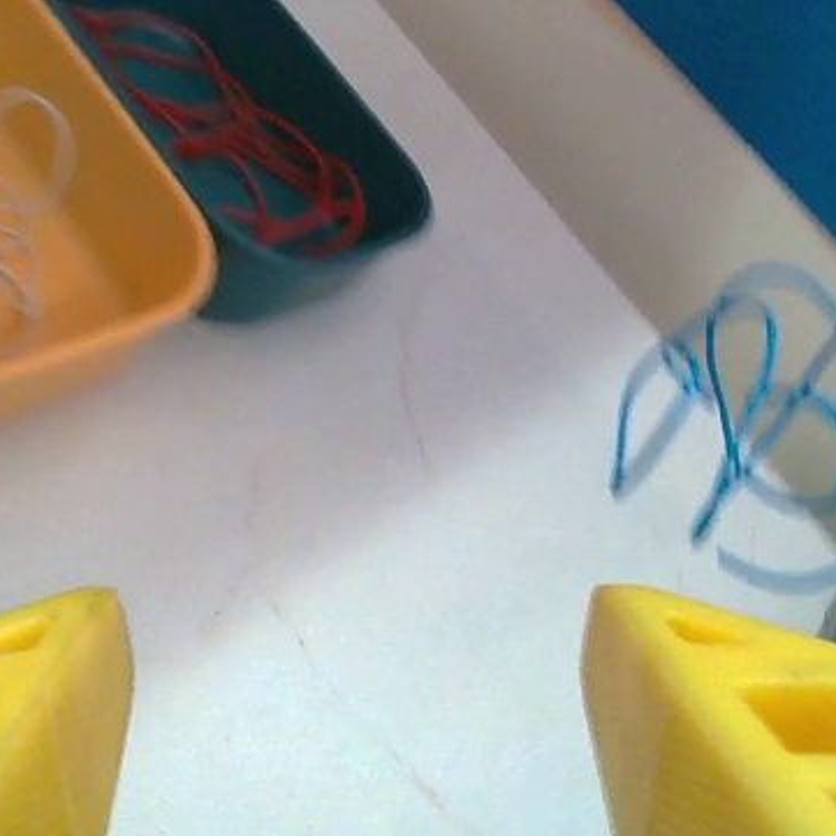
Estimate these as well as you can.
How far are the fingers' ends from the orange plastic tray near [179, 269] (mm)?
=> 296
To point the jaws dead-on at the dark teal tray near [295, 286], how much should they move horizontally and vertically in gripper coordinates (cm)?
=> left: 2.5 / down: 10.5
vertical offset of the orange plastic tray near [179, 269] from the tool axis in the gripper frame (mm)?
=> down: 82
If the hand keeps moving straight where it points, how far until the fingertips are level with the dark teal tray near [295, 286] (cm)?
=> 30.8
